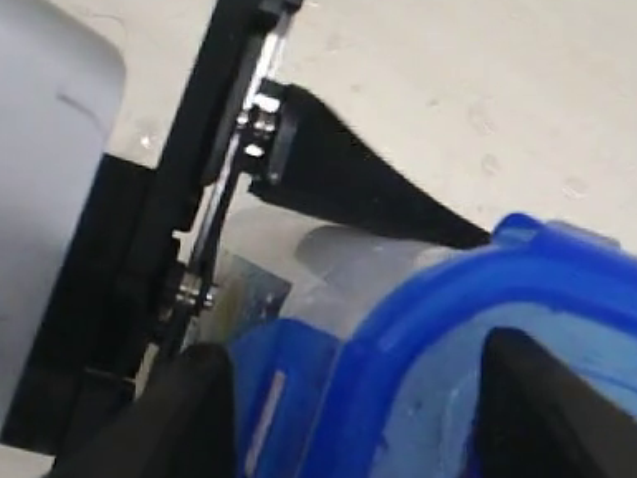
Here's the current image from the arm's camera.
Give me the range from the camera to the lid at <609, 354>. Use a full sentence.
The camera sees the lid at <609, 354> at a depth of 13.0 cm.

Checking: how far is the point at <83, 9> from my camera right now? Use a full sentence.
Looking through the camera, the point at <83, 9> is about 33.5 cm away.

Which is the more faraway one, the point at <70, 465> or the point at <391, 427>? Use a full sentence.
Between the point at <391, 427> and the point at <70, 465>, the one that lies farther from the camera is the point at <391, 427>.

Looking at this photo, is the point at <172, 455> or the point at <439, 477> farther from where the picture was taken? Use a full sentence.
Between the point at <172, 455> and the point at <439, 477>, the greater distance from the camera belongs to the point at <439, 477>.

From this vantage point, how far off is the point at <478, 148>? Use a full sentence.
Looking through the camera, the point at <478, 148> is about 30.8 cm away.

